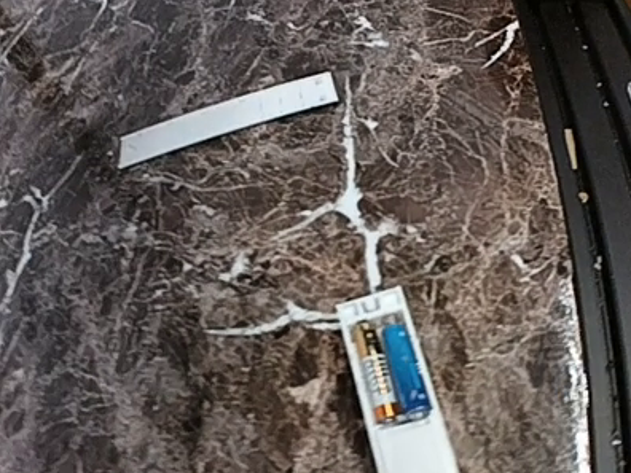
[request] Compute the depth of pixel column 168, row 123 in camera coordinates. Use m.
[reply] 0.358
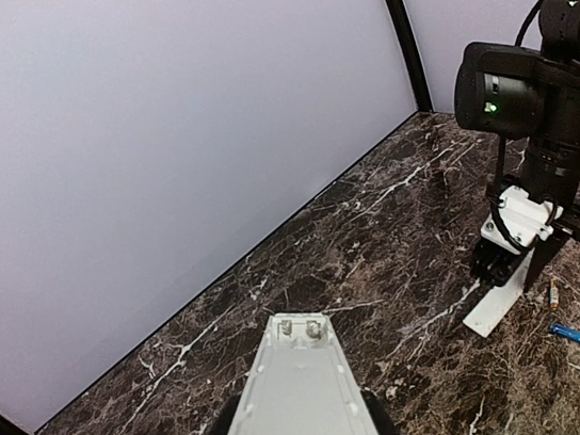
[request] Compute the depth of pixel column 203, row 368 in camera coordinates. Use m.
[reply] 0.477
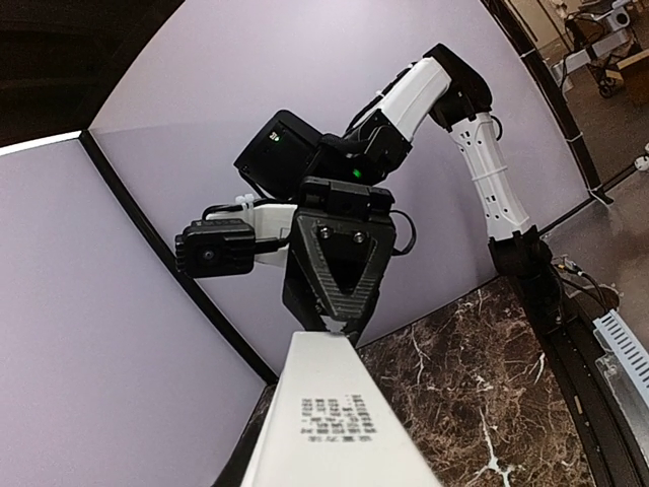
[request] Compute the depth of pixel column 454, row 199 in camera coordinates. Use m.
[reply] 0.713
